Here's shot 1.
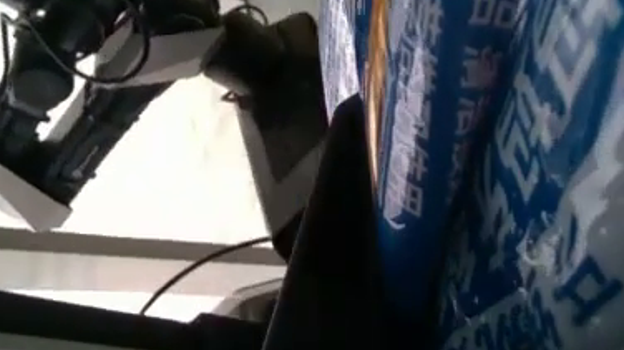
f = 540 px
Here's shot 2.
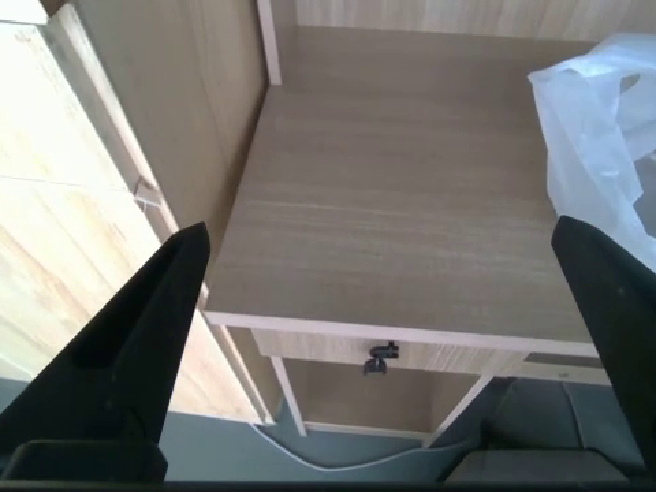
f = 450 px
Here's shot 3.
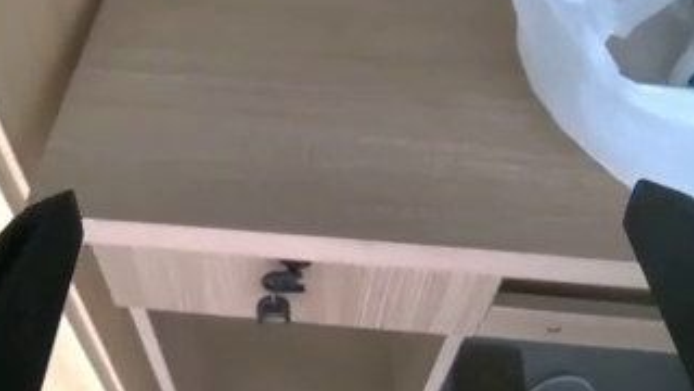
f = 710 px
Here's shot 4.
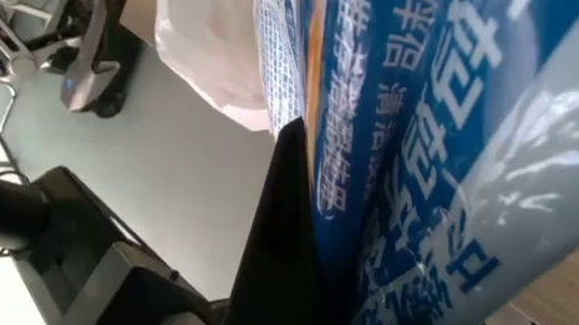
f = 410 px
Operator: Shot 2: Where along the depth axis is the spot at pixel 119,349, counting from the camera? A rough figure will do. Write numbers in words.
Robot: eighty-seven millimetres
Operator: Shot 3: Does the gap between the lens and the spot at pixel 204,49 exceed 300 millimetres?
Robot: yes
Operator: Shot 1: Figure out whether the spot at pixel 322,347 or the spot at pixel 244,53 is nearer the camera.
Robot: the spot at pixel 322,347
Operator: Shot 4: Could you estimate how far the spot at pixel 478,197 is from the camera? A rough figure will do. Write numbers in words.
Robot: fifty-three millimetres
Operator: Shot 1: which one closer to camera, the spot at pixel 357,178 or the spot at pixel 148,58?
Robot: the spot at pixel 357,178
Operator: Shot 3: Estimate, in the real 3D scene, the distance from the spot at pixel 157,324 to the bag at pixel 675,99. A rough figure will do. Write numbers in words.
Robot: four hundred sixty-three millimetres
